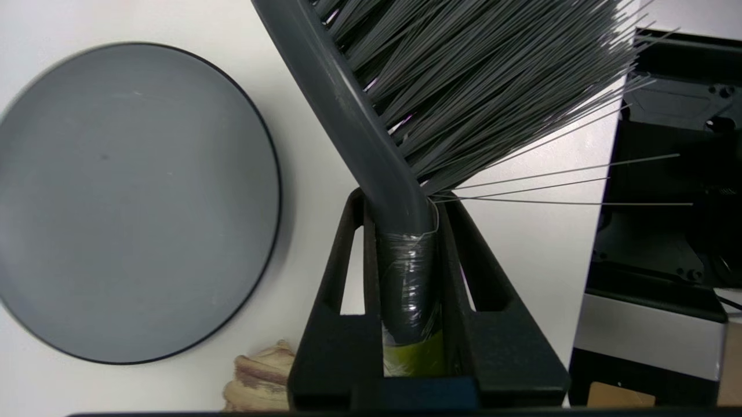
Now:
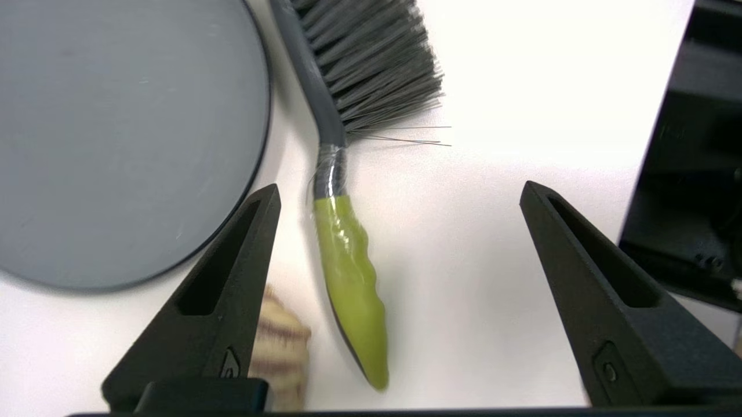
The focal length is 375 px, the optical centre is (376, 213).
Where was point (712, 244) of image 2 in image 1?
[691, 258]
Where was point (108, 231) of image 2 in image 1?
[143, 308]
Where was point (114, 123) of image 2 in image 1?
[140, 213]
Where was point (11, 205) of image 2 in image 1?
[61, 293]
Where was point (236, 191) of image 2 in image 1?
[249, 264]
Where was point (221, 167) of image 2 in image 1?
[235, 243]
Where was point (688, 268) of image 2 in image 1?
[671, 282]
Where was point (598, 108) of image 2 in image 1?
[558, 159]
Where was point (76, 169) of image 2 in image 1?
[112, 256]
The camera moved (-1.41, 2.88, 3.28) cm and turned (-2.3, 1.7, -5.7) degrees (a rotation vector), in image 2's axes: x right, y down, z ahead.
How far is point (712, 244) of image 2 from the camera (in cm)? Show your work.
In image 1: (691, 258)
Lens distortion: small
Without the rotation = (691, 258) rotated by (2.3, -1.7, 5.7) degrees = (666, 272)
Shift in x = 666 - 712 = -46 px
Pixels from centre = 666 - 376 = 290 px
Depth = (focal length × move right - pixels from centre × move ahead) / shift = (375 × (-1.41) - 290 × 3.28) / (-46) = (-528.75 - 951.2) / (-46) = -1479.95 / (-46) = 32.2 cm
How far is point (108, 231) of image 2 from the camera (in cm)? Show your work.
In image 1: (143, 308)
Lens distortion: small
Without the rotation = (143, 308) rotated by (2.3, -1.7, 5.7) degrees = (122, 270)
Shift in y = 270 - 231 = 39 px
Pixels from centre = 270 - 213 = 57 px
Depth = (focal length × move down - pixels from centre × move ahead) / shift = (375 × 2.88 - 57 × 3.28) / 39 = (1080 - 186.96) / 39 = 893.04 / 39 = 22.9 cm
